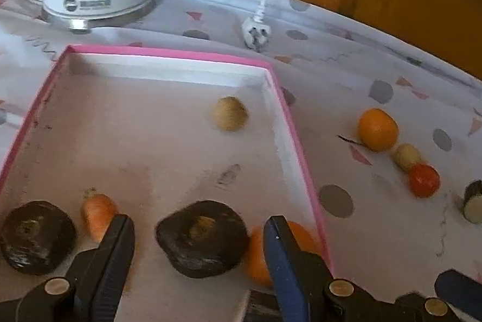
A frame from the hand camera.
**Making a two-panel strip of the small tan fruit near [230, 113] and the carrot near [98, 213] arranged as they are in the photo, which panel goes on the right, the carrot near [98, 213] or the small tan fruit near [230, 113]?
A: the small tan fruit
B: the carrot**
A

**Once the image is turned upside down by a half-turn rotation, is the carrot near [98, 213] on the left or right of the small tan fruit near [230, 113]?
A: right
B: left**
A

**If you set aside whichever of the small tan fruit near [230, 113] and the carrot near [98, 213] is farther from the camera, is the carrot near [98, 213] what remains?
A: no
B: yes**
B

**Does the small tan fruit near [230, 113] fail to be nearer the lens than the carrot near [98, 213]?
A: no
B: yes**
B

